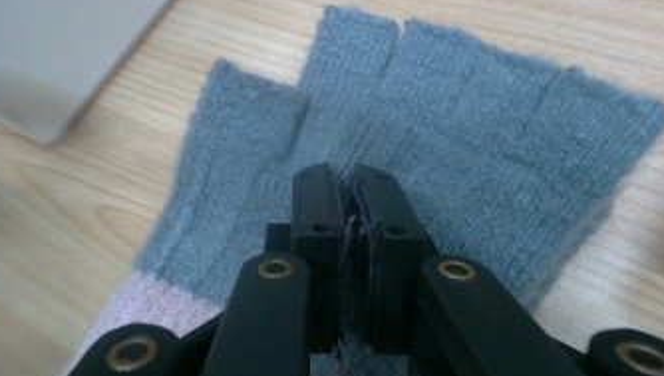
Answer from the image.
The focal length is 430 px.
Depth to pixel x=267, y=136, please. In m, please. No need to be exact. Around 0.11 m.
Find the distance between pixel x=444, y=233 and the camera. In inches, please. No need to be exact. I'd say 4 in.
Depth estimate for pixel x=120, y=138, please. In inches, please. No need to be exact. Close to 7 in.
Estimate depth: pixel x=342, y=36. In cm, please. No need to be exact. About 12 cm from the camera.
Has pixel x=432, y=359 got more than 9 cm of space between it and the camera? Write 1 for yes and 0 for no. 0
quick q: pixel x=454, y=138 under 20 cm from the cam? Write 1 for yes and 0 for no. 1
